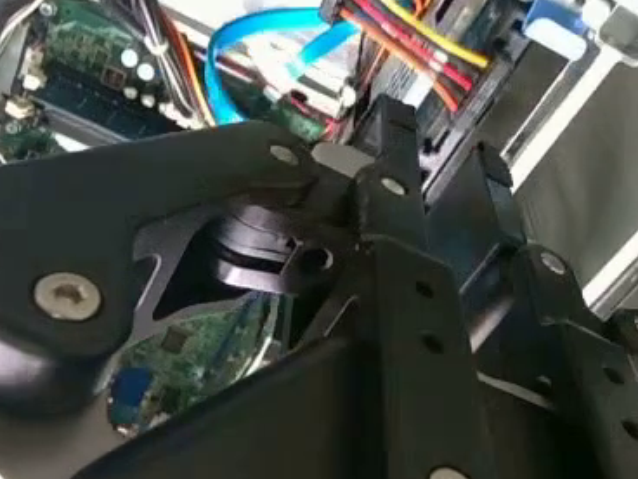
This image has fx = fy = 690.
(1) Would you say pixel (x=442, y=125) is behind pixel (x=234, y=478), depth-wise, from the camera's view? (Y/N)
Solution: Y
(2) Which of pixel (x=300, y=221) and pixel (x=252, y=452) is at the front, depth-wise?
Solution: pixel (x=252, y=452)
(3) Guess how far pixel (x=458, y=118) is from the lens. Use m.
Solution: 0.192
